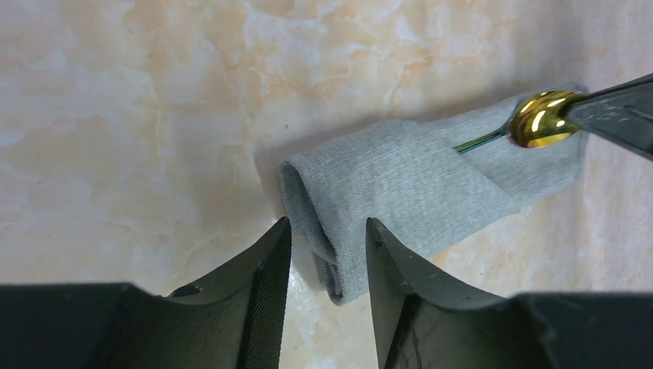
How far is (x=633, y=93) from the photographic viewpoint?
0.23 metres

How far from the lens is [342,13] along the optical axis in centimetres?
17.9

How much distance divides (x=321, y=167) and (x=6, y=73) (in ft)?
0.39

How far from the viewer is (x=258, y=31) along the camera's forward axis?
15.7cm

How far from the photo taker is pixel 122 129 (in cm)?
13.3

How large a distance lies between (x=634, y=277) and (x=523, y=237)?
331mm

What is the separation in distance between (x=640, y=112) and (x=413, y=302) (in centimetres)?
26.6

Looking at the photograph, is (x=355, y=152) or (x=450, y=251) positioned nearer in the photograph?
(x=355, y=152)

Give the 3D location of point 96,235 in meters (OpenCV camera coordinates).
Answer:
(-0.090, 0.020, 0.132)

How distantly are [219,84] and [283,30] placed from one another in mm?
42

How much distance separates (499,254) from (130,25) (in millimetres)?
298

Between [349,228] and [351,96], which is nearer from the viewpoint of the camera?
[349,228]

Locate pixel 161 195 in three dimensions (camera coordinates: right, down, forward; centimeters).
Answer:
(-6.9, 0.5, 14.3)

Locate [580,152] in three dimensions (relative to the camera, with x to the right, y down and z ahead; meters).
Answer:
(0.219, -0.027, 0.290)

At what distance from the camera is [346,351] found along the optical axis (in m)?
0.21

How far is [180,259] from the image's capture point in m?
0.15

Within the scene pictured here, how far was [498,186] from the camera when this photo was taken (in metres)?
0.24

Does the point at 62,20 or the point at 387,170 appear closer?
the point at 62,20

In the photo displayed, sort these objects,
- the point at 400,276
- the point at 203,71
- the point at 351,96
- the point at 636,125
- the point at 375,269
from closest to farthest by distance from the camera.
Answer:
the point at 400,276, the point at 375,269, the point at 203,71, the point at 351,96, the point at 636,125

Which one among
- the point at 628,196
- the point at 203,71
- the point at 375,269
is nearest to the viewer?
the point at 375,269

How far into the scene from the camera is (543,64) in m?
0.29

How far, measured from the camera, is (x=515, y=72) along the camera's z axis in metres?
0.27
